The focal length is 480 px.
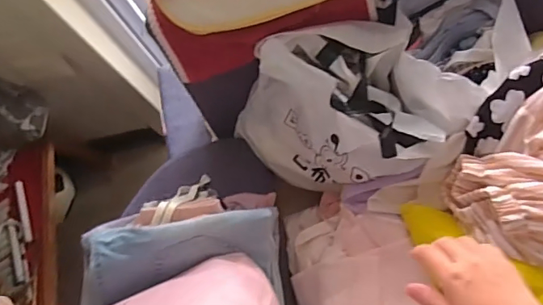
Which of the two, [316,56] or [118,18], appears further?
[118,18]

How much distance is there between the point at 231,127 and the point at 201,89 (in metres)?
0.111

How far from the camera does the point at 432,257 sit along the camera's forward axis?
18.55 inches

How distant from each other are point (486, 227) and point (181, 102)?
0.657m

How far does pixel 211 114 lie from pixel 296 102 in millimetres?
193

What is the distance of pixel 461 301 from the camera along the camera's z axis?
0.435 metres

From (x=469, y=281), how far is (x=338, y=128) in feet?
1.103

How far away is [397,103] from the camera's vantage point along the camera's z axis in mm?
744

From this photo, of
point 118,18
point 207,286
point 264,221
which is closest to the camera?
point 207,286

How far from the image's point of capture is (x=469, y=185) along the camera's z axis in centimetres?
66.5

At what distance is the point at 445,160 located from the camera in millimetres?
713

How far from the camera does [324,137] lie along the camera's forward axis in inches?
29.65

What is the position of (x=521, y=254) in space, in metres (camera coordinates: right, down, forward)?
(0.341, 0.139, 0.632)

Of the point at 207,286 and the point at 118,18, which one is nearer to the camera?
the point at 207,286

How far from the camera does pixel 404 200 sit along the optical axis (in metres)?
0.759

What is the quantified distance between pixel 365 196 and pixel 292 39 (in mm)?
279

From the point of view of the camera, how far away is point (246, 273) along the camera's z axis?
65.4 centimetres

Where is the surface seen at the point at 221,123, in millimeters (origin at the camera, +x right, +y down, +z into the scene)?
(-87, -56, 906)

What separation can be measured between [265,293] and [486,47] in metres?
0.479

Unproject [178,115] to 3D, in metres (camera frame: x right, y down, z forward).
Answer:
(-0.186, -0.080, 1.031)

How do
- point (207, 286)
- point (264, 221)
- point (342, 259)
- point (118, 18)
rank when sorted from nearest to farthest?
point (207, 286), point (264, 221), point (342, 259), point (118, 18)

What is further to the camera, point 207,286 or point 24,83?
point 24,83

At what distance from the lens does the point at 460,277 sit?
0.440 m
